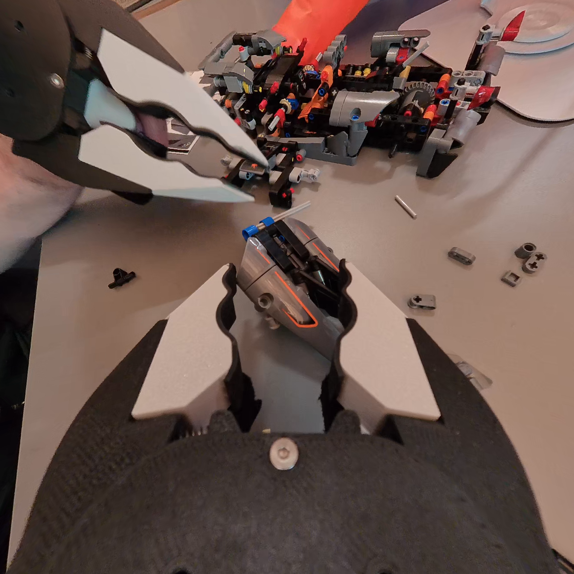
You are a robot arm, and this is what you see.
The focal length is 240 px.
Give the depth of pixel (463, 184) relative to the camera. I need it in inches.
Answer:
7.4in
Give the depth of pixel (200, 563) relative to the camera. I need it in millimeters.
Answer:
37mm
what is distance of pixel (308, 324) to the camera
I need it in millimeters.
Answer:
137mm
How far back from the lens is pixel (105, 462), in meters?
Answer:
0.051m
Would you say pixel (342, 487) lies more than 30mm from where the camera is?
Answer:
yes
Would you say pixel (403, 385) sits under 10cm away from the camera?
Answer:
yes
